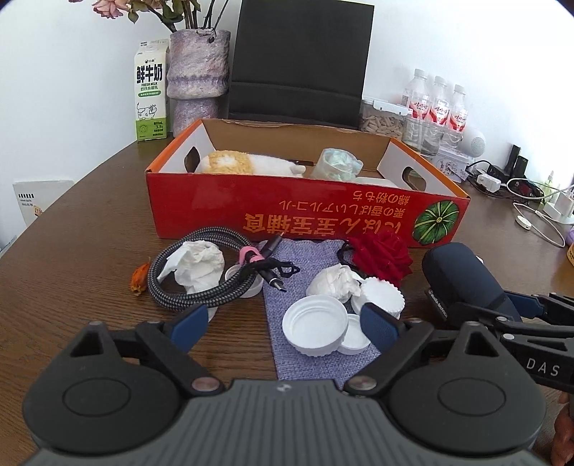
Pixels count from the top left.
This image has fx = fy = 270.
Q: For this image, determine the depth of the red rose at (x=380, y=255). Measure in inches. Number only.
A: 7.9
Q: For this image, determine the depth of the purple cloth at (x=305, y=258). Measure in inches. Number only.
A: 9.2
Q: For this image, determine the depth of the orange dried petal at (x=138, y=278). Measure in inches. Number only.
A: 7.3
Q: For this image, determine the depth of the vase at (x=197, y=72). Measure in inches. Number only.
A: 16.4
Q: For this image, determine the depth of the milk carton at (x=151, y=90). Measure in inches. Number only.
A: 17.9
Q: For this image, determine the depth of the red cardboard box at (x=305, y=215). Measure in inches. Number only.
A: 9.4
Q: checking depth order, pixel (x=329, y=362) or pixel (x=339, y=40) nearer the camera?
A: pixel (x=329, y=362)
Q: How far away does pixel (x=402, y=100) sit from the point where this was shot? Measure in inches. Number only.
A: 20.7
